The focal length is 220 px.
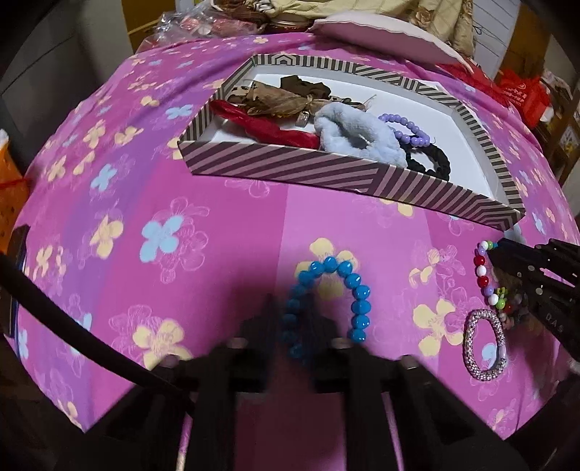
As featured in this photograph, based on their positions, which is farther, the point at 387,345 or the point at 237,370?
the point at 387,345

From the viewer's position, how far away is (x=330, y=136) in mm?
162

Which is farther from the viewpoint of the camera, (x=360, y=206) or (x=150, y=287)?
(x=360, y=206)

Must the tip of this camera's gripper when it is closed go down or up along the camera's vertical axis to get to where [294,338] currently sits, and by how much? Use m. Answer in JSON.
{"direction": "down", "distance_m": 0.020}

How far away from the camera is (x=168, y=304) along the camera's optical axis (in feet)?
0.415

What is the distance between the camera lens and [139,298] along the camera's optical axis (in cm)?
12.6

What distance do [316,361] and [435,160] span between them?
0.732ft

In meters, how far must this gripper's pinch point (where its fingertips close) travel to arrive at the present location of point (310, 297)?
0.012

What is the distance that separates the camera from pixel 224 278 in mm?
137

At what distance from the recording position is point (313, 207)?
162mm

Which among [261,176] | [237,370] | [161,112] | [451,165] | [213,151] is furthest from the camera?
[161,112]

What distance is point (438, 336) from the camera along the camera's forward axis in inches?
4.75

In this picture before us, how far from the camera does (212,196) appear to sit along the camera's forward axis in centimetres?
16.4

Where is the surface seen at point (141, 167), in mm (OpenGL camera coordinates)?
(-151, 76, -179)

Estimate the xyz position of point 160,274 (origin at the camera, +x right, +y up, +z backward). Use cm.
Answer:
(-9.0, -2.1, -13.5)

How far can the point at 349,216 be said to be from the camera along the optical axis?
159 mm

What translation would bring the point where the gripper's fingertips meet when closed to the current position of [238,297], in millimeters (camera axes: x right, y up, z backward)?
(-31, 2, -1)

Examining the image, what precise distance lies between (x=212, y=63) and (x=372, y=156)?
12.64 inches

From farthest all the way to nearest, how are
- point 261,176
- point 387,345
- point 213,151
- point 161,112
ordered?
point 161,112, point 261,176, point 213,151, point 387,345

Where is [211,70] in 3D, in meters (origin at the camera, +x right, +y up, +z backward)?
(-0.125, 0.275, -0.260)

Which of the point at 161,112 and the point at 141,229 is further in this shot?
the point at 161,112

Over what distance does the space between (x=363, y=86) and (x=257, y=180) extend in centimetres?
24.5

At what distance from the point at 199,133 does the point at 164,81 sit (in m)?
0.292

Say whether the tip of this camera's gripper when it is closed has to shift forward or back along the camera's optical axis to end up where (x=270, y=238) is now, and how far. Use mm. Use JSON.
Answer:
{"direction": "forward", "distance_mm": 19}

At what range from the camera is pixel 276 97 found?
16.5 centimetres

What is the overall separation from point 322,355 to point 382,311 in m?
0.071

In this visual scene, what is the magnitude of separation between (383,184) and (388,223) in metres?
0.030
